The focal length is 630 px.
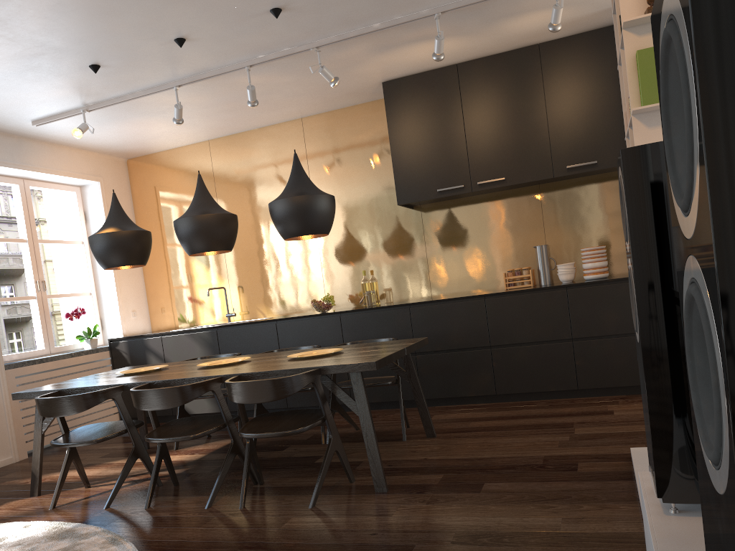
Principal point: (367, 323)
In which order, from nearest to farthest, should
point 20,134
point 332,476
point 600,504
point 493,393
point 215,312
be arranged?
point 600,504, point 332,476, point 493,393, point 20,134, point 215,312

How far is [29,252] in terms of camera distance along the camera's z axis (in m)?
5.90

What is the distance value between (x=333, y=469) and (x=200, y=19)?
283 centimetres

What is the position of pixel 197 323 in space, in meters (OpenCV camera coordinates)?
(-1.83, 0.01, 6.83)

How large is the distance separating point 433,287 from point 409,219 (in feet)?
2.21

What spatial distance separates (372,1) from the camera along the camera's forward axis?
3.88 metres

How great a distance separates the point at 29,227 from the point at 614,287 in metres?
5.18

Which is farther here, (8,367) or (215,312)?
(215,312)

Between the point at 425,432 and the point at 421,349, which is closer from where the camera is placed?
the point at 425,432

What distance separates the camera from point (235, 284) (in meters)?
6.63

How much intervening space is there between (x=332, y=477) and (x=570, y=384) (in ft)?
7.24

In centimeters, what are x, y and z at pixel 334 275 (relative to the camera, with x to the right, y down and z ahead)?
(-32, -47, 624)

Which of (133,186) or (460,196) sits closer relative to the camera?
(460,196)

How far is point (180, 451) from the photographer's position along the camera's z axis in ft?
15.9

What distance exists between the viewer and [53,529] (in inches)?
131

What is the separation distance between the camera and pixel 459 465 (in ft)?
11.7

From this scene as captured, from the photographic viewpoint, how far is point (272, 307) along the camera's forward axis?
6.50m

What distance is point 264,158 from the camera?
6.38 metres

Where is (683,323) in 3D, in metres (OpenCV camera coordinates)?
(0.38, 0.00, 0.77)

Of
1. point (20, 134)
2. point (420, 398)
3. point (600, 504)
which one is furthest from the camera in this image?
point (20, 134)

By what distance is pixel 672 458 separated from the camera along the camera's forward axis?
5.60 ft

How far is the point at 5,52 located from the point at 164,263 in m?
3.14

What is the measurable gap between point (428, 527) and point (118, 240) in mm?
2795
